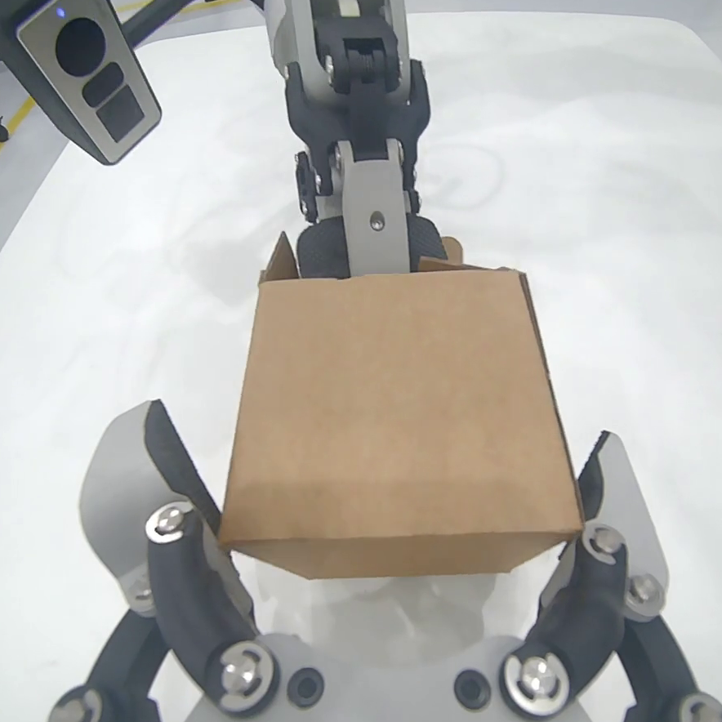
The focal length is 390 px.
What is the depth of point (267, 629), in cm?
15.0
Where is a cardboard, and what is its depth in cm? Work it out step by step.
Pixel: (399, 438)
Edge pixels: (240, 405), (556, 412)
Apparent size = √((556 − 240)² + (412 − 405)²) = 316 px
True size ≈ 8.1 cm
Depth = focal length × true size ÷ apparent size = 390 × 8.1 ÷ 316 = 10.0 cm
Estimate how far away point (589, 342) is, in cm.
20.1
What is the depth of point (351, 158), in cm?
12.3
